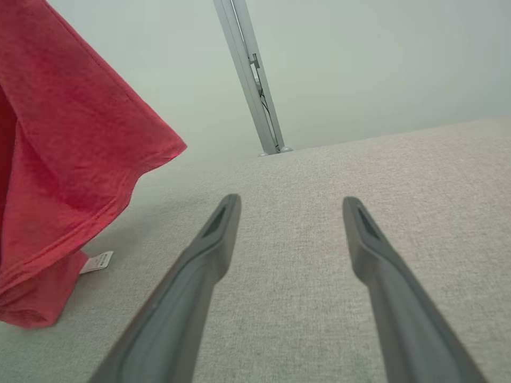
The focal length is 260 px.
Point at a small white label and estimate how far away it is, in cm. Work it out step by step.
Pixel: (98, 262)
Endpoints: (81, 269), (110, 258)
Apparent span = √((110 − 81)² + (269 − 258)²) = 31 px
Real span ≈ 3.5 cm
Distance from the camera = focal length × real span / apparent span = 260 × 3.5 / 31 = 29.4 cm
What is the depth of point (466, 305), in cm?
16.8
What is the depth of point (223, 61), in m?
0.66
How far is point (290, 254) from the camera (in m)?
0.24
